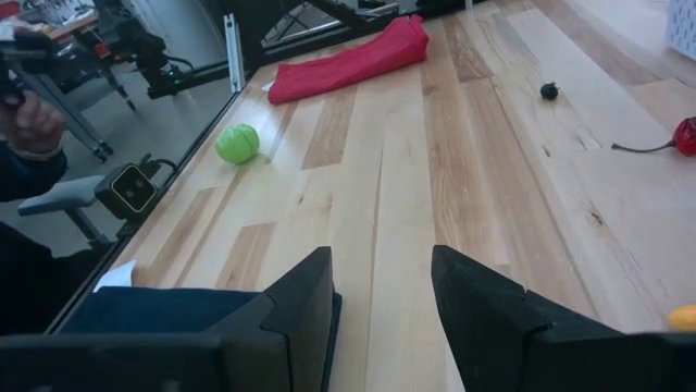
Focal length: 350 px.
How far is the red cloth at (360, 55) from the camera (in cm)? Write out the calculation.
Physical size ≈ 23.8 cm
Edge pixels: (273, 85), (425, 34)
Size in the image = √((425 − 273)² + (85 − 34)²) = 160 px
Depth = focal length × physical size / size in the image = 350 × 23.8 / 160 = 52.1 cm
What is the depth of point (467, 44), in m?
0.49
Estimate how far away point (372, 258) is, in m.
0.25
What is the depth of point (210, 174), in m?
0.43
